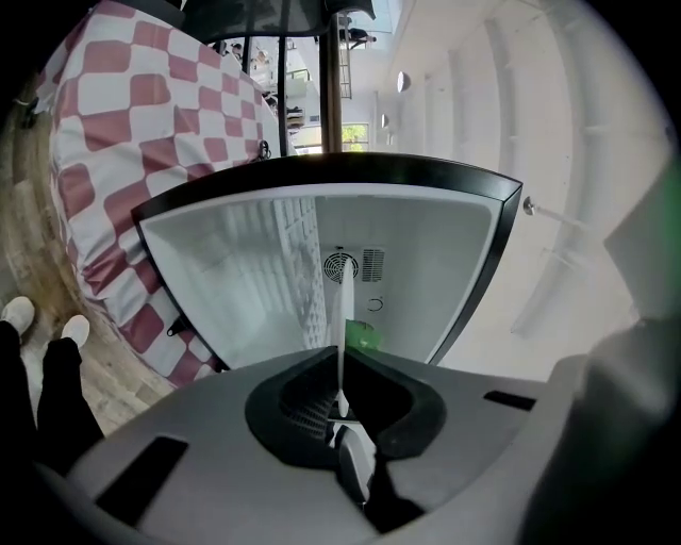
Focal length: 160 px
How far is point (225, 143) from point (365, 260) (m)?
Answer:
~0.469 metres
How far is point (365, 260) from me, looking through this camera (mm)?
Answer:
352 millimetres or so.
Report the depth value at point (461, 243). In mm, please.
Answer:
Its depth is about 140 millimetres.
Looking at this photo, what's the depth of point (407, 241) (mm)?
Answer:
Depth: 291 millimetres.
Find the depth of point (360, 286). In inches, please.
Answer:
Estimated at 15.4 inches.
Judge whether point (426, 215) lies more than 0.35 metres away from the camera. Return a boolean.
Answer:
false
